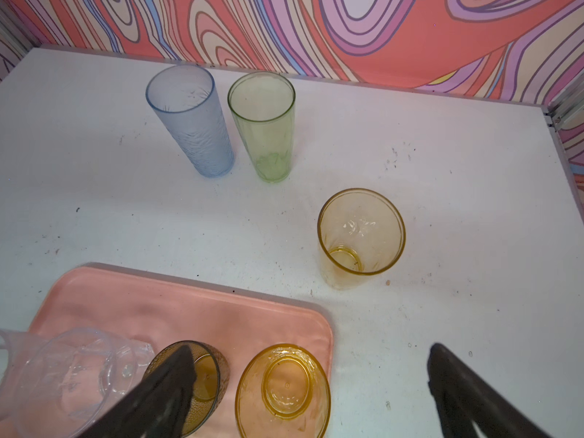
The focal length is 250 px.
Is the tray seen at x=161, y=300 within a radius of 20cm around the gripper fingertips? Yes or no? Answer: No
